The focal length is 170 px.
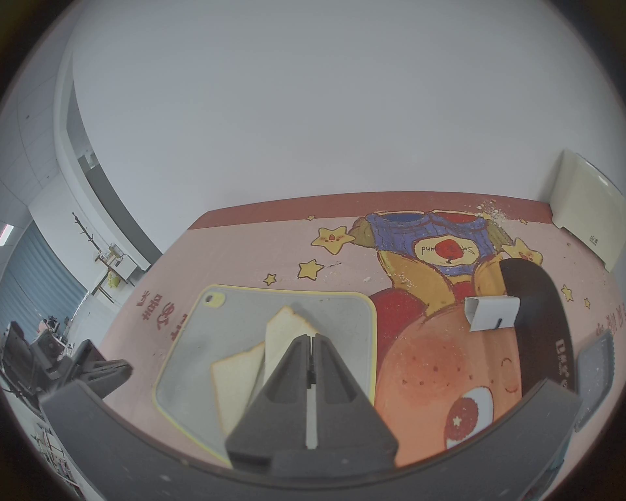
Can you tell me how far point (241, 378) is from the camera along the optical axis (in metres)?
0.134

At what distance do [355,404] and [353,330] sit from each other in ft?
0.388

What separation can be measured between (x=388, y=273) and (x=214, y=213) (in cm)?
52.5

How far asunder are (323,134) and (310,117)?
0.044 meters

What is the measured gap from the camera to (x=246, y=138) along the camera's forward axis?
1.111ft

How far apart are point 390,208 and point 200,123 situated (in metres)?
0.513

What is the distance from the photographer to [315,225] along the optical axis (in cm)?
30.4

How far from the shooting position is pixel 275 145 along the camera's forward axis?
0.337 m

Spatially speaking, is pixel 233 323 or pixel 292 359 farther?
pixel 233 323

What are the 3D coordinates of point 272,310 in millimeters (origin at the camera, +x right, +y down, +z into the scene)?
(-49, 73, 197)

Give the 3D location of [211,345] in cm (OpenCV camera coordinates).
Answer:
(-12.7, 11.9, 17.7)

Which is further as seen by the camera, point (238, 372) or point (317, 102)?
point (317, 102)

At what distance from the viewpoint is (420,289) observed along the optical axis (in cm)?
17.2

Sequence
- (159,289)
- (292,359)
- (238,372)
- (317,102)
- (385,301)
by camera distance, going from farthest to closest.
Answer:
(159,289) → (317,102) → (385,301) → (238,372) → (292,359)

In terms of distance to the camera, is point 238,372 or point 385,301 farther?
point 385,301

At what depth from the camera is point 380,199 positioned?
0.318 meters

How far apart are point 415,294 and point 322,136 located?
0.322 meters

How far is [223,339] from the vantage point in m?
0.180

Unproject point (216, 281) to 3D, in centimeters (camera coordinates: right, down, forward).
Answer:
(-16.3, 5.2, 26.2)

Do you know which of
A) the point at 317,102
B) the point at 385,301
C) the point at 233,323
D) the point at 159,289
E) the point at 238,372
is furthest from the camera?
the point at 159,289

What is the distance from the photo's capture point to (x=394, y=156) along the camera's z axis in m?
0.287

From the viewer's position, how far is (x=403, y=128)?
0.245 m

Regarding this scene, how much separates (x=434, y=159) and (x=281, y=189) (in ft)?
1.155
